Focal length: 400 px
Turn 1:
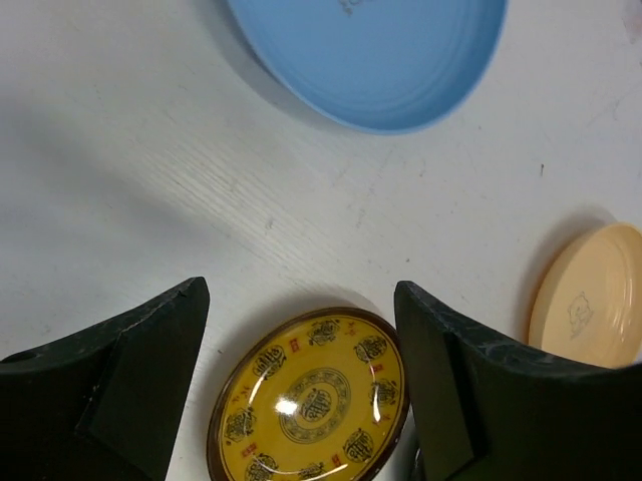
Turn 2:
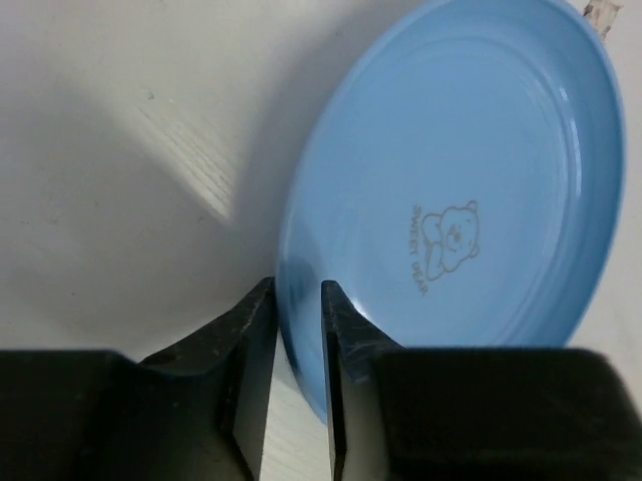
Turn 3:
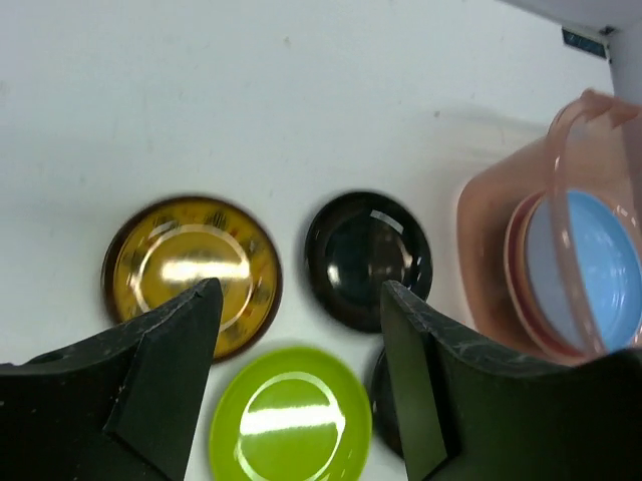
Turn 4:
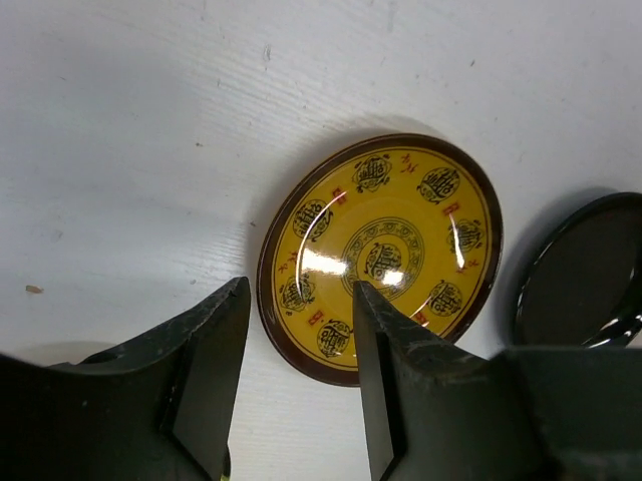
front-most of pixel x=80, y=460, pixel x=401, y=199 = pixel x=80, y=460
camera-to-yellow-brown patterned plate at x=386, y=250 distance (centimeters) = 23.1
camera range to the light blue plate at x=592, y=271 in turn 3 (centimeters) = 48.7
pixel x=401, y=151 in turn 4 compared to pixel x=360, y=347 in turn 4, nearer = pixel x=360, y=347 in turn 4
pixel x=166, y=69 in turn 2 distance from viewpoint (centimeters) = 12.0
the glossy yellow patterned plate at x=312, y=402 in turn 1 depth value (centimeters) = 26.6
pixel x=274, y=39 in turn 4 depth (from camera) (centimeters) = 17.8
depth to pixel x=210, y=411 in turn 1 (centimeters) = 23.6
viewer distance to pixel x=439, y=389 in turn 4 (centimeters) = 4.5
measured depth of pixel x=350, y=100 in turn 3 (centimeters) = 45.3
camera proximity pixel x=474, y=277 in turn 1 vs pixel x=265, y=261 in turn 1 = pixel x=265, y=261 in turn 1
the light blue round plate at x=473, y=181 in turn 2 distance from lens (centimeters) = 18.1
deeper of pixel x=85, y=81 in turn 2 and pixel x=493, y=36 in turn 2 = pixel x=493, y=36 in turn 2
